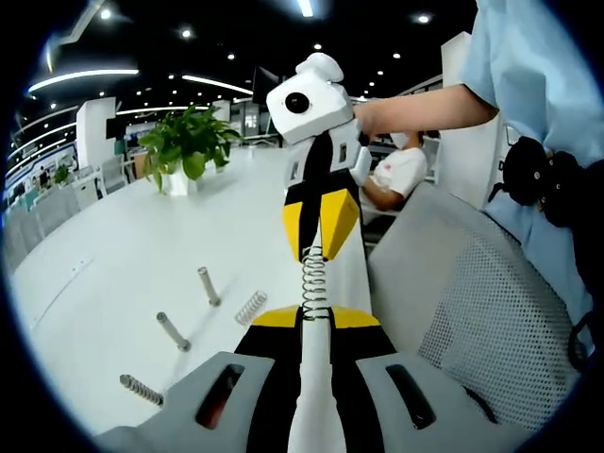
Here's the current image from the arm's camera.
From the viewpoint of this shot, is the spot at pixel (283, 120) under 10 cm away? nope
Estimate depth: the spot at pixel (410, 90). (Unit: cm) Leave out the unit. 368.8
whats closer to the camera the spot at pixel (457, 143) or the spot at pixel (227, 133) spot at pixel (227, 133)
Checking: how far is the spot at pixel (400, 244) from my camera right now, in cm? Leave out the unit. 26.0
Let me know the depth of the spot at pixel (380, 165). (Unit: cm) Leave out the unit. 101.3
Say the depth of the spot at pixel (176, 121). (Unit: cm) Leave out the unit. 46.3
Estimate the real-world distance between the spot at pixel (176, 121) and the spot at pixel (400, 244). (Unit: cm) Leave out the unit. 67.1
